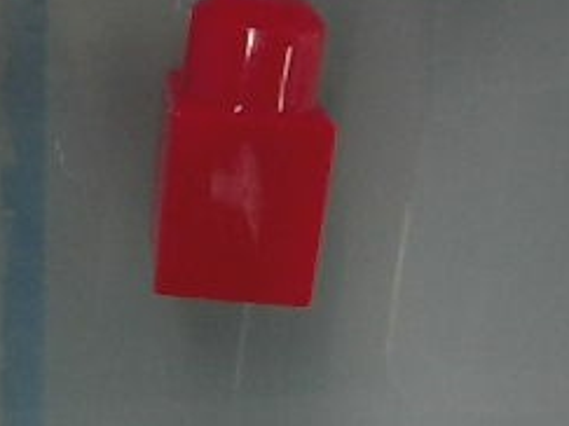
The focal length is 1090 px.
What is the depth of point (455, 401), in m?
0.249
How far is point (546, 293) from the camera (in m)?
0.242
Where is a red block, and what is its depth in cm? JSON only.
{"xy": [247, 155], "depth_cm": 19.1}
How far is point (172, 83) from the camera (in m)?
0.208
